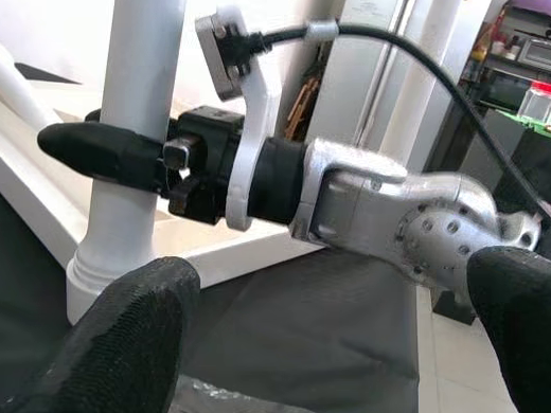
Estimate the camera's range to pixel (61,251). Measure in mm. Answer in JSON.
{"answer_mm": 317}
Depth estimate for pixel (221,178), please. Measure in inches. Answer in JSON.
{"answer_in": 9.4}
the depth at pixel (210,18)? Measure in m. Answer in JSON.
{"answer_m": 0.217}
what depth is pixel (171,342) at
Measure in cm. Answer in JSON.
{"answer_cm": 8.4}
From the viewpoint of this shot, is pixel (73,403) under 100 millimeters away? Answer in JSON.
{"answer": true}
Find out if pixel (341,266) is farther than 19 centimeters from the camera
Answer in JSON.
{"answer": true}
